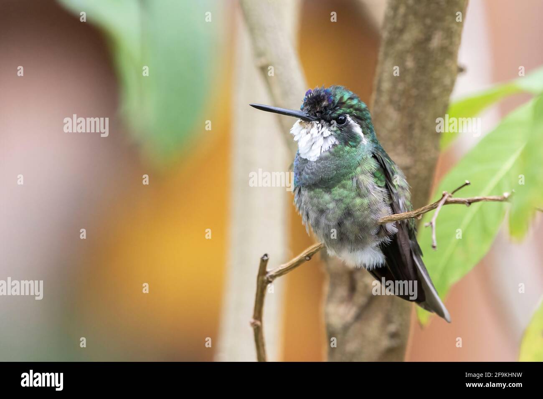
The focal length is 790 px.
> what depth is the spot at pixel x=133, y=91 at
Roughly is fine.
261 mm
> What distance is the hummingbird at x=356, y=193 from the camera at? Roughly is fine.
248 mm
> How far is the green leaf at x=477, y=216 located from the hummingbird at x=356, y=193? Roughly is fine.
38 mm
> How far does the spot at pixel x=203, y=46 lie from the point of view of this shot? Roughly is fine.
252 mm
> Compute the depth of the thin brown twig at x=316, y=247 in camera coordinates. Roughly is fine.
213 mm
> The spot at pixel x=203, y=46 is how far from the thin brown twig at x=316, y=247? Roughly is fine.
80 mm
> Work out how far the green leaf at x=477, y=216 is from the camera's viewpoint. Roughly is fine.
243 mm
